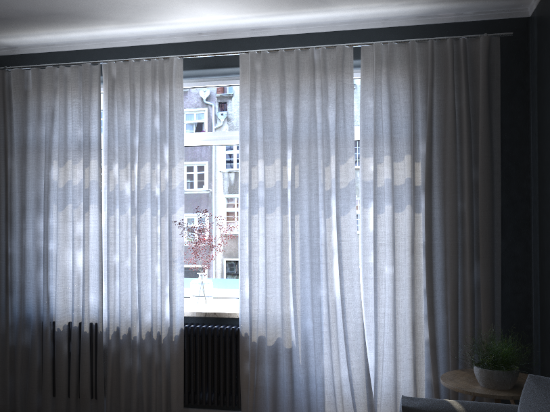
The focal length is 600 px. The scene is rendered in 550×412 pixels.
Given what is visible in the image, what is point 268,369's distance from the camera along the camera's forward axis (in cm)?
430

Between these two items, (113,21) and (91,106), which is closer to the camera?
(113,21)

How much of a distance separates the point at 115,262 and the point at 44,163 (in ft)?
3.35

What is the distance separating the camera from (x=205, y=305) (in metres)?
4.64

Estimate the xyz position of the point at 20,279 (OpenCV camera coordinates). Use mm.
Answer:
(-2036, 591, 4785)

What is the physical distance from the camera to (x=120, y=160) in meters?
4.60

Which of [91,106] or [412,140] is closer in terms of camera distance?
[412,140]

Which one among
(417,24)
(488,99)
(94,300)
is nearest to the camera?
(488,99)

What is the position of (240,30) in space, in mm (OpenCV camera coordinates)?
(-265, -1343, 4621)

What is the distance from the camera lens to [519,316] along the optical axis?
4.17 meters

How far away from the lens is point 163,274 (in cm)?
449

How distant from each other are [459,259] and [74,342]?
9.74 ft

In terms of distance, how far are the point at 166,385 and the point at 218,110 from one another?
2194 millimetres

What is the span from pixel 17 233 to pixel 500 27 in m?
3.98

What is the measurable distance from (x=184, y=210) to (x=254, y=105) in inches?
37.5

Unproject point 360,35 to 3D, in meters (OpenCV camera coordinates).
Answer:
(0.63, -1.26, 4.45)

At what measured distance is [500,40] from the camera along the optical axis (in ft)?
13.9

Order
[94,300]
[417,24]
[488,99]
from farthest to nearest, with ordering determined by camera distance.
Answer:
[94,300], [417,24], [488,99]

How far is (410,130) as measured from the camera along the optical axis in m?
4.19

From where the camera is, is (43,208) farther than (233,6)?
Yes

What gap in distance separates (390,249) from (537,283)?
1.00 m

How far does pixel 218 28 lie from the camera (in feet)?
15.0

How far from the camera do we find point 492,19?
4264mm
